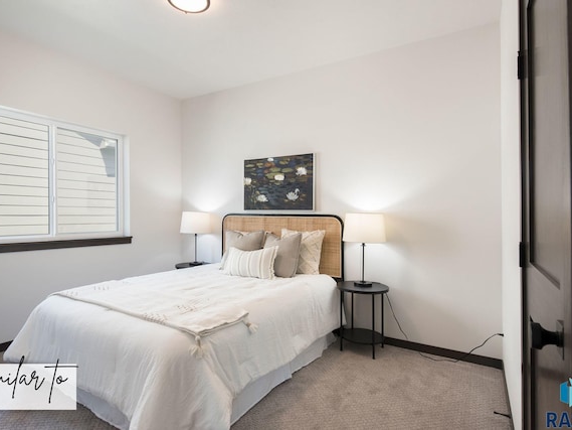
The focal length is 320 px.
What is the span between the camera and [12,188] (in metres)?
2.97

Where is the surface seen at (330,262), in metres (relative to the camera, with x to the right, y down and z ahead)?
(0.46, 0.49, 3.36)

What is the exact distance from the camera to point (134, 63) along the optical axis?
340cm

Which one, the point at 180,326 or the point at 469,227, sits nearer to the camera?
the point at 180,326

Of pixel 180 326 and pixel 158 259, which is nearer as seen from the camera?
pixel 180 326

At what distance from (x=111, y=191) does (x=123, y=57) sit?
61.0 inches

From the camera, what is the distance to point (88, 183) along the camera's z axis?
11.9 feet

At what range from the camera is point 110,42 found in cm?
296

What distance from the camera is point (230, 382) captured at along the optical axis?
5.78 ft

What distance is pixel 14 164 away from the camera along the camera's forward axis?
2.99 m

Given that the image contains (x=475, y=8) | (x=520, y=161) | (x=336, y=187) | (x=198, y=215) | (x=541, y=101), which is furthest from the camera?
(x=198, y=215)

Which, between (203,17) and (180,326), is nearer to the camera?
(180,326)

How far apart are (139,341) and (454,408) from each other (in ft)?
6.58

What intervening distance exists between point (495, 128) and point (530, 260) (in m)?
1.83

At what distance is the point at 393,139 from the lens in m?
3.10

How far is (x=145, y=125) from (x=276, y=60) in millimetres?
1930

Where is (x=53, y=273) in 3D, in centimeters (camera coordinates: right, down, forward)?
(-235, 59, 316)

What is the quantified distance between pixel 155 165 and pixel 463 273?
12.3ft

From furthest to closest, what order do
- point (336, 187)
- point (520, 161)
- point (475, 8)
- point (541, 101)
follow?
1. point (336, 187)
2. point (475, 8)
3. point (520, 161)
4. point (541, 101)

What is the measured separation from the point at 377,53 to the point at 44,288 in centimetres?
402

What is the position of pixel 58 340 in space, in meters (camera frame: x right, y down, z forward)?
(-1.40, 0.77, 1.92)

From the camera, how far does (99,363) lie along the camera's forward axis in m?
1.72

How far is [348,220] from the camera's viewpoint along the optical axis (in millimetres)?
2972
